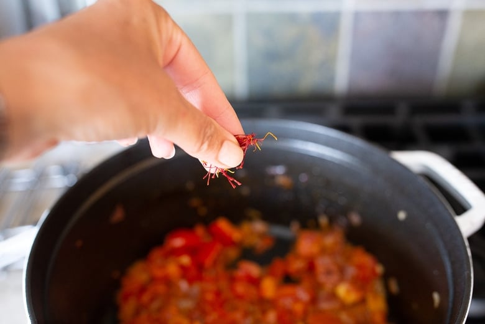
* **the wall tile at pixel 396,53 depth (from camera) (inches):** 24.8
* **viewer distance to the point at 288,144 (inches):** 22.0
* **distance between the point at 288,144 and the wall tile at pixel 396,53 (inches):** 6.2
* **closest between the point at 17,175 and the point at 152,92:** point at 152,92
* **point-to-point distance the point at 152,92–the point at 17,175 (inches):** 12.0
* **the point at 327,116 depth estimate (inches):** 24.8
